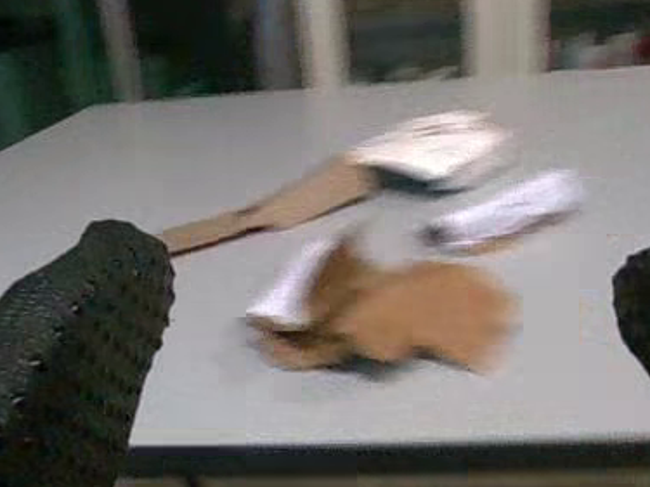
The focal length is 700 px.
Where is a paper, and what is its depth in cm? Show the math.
Position in the image: (548, 196)
Opposite edges: (498, 195), (513, 234)
Apparent size = √((513 − 498)² + (234 − 195)²) = 42 px
Actual size ≈ 2.4 cm
Depth = focal length × actual size ÷ apparent size = 700 × 2.4 ÷ 42 = 40.0 cm
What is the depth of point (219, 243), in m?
0.45
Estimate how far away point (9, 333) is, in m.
0.07
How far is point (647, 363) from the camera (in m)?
0.10
